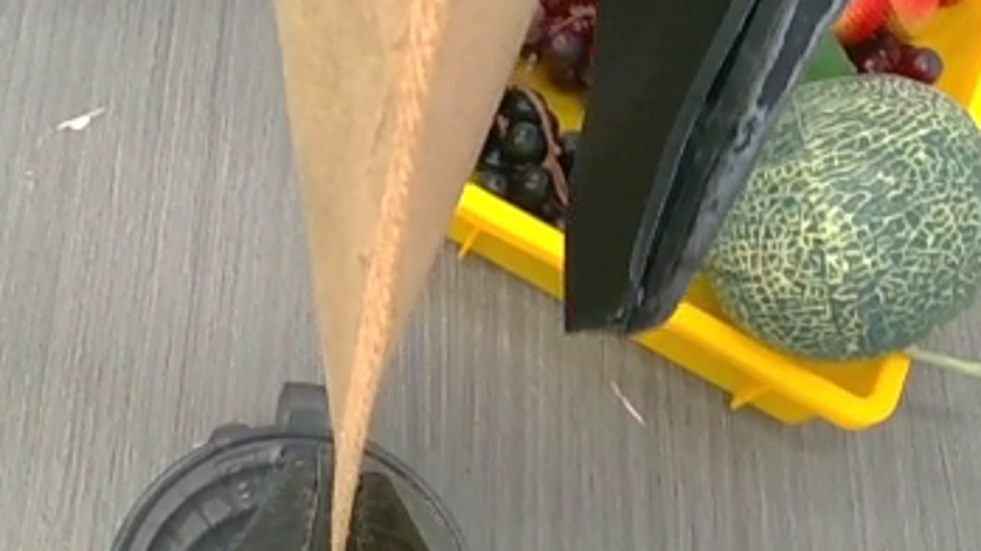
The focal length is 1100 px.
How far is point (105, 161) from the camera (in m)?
0.519
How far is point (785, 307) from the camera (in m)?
0.433
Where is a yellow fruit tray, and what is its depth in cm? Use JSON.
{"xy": [973, 32], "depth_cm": 56.5}
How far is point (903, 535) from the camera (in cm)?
52.7
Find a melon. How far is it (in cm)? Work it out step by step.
Location: (861, 237)
Edges: (904, 351), (966, 114)
Size in the image = √((966 − 904)² + (351 − 114)²) = 245 px
Real size ≈ 9.3 cm
Distance = focal length × real size / size in the image = 1100 × 9.3 / 245 = 41.8 cm
